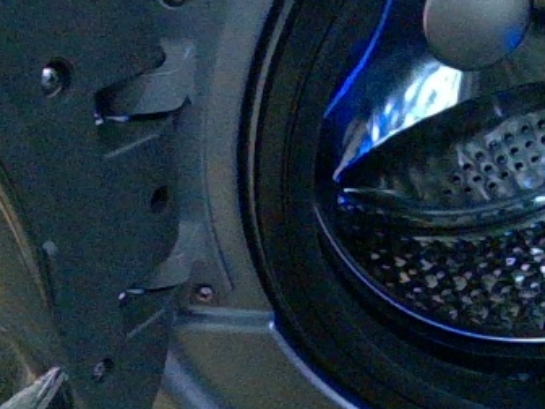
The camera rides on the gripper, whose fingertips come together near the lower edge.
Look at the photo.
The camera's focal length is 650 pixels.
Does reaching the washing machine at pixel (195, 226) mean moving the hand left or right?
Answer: Left.
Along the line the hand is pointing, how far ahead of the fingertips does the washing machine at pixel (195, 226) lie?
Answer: 8.5 in.
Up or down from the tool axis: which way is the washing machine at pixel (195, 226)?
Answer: Down.
